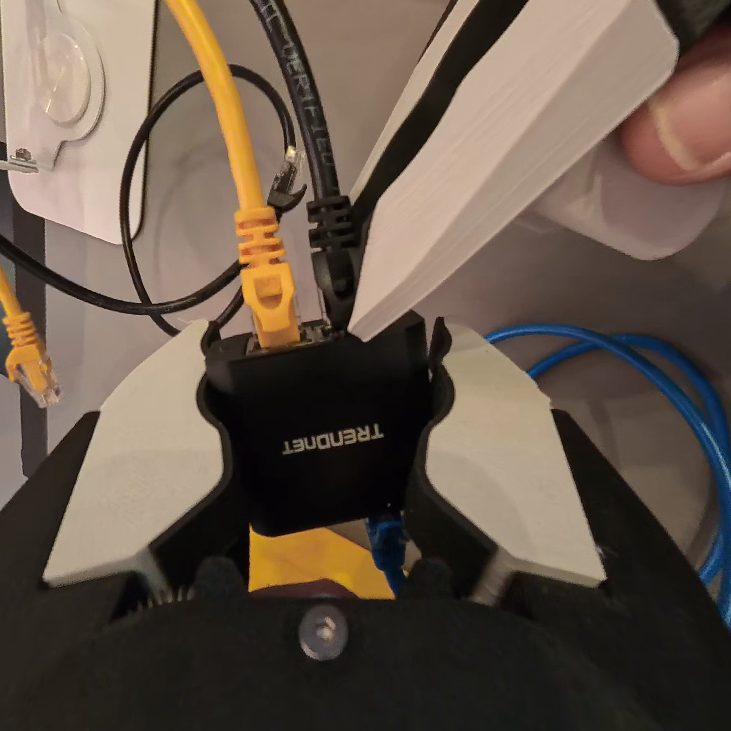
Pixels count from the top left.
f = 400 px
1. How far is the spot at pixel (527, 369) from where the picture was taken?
~24.9 cm
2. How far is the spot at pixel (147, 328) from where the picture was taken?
~34.1 cm
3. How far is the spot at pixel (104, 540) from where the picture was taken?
~6.0 cm
